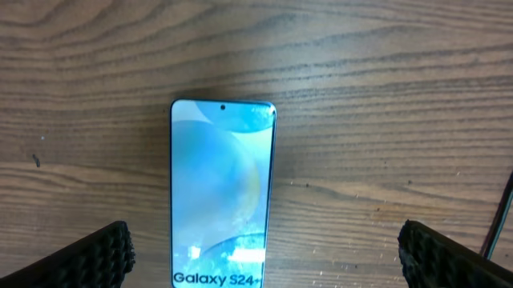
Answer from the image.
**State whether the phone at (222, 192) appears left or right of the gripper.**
left

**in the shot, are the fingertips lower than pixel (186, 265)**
no

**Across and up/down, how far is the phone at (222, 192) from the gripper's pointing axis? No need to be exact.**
left by 3 centimeters; down by 5 centimeters

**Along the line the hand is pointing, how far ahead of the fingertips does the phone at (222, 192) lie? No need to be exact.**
approx. 9 centimeters

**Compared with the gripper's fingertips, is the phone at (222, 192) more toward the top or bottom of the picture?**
top

